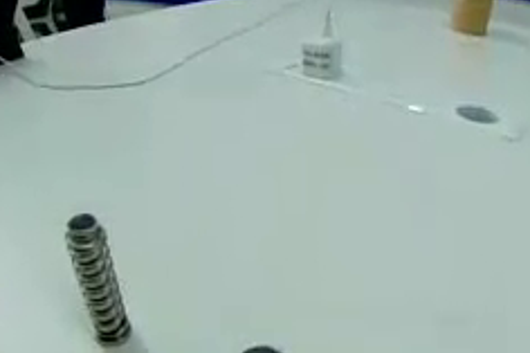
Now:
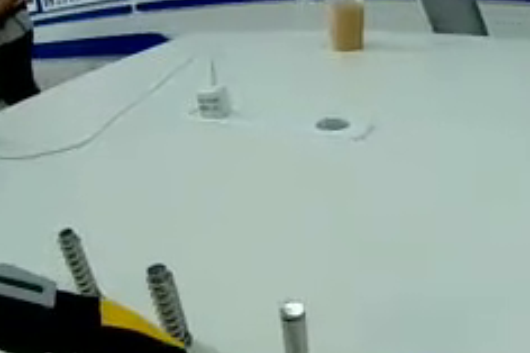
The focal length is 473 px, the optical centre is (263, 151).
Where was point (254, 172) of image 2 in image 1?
[380, 160]
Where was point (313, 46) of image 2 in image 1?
[431, 22]
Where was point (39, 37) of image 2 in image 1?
out of view
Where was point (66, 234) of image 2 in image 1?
[81, 222]
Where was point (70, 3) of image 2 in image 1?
out of view
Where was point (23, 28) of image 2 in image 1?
out of view
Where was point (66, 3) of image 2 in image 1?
out of view
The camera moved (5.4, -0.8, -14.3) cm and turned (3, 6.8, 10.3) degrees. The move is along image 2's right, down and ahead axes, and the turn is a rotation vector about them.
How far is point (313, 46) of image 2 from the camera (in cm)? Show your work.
Same point in image 1: (431, 22)
Lens distortion: too large to triangulate
Depth by eye ≈ 100.3 cm
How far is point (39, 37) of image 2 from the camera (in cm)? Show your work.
Same point in image 1: out of view, so can't triangulate
Depth by eye ≈ 373.8 cm
